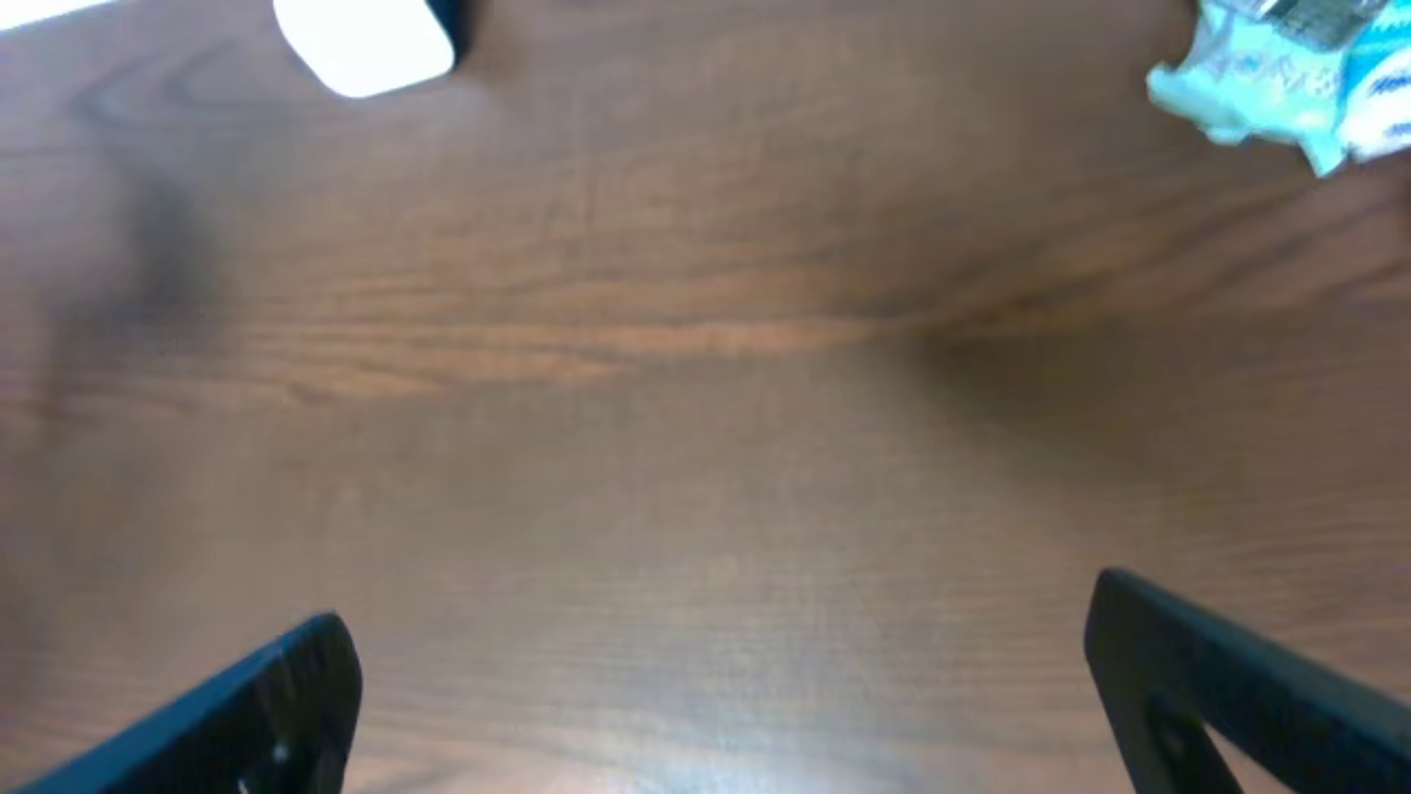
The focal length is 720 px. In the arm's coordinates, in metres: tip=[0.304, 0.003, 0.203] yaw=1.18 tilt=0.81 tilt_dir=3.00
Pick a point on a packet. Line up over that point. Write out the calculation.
Packet: pixel (1251, 87)
Going straight down, the gripper lands at: (828, 656)
Error right in the image ~ 0.183 m
Error up in the image ~ 0.217 m
Image right, in the arm's axes = (cos(yaw), sin(yaw)) = (cos(1.18), sin(1.18)) = (0.381, 0.925)
Image up, in the arm's axes = (-sin(yaw), cos(yaw)) = (-0.925, 0.381)
Move = error right * image right + error up * image up = 0.183 * (0.381, 0.925) + 0.217 * (-0.925, 0.381) = (-0.131, 0.252) m
Target = tip + move = (0.304, 0.003) + (-0.131, 0.252) = (0.173, 0.255) m
Distance to move = sqrt((-0.131)**2 + 0.252**2) = 0.284 m
Lined up before moving (within 0.02 m)? 0.284 >= 0.02, so no
